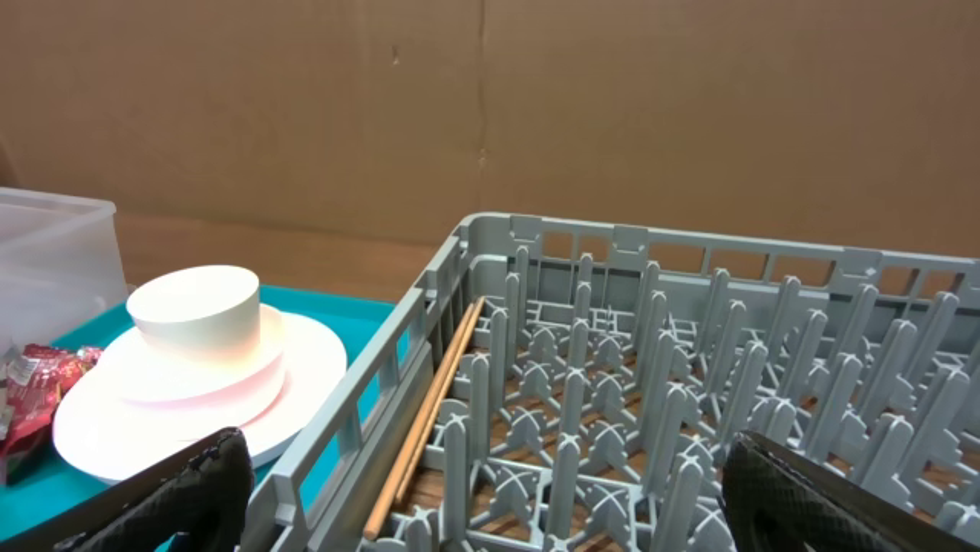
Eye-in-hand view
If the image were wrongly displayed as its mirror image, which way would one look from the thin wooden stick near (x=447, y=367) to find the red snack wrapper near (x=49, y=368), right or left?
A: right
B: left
A: right
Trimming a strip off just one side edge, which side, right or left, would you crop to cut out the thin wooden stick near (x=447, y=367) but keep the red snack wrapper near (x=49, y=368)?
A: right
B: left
A: right
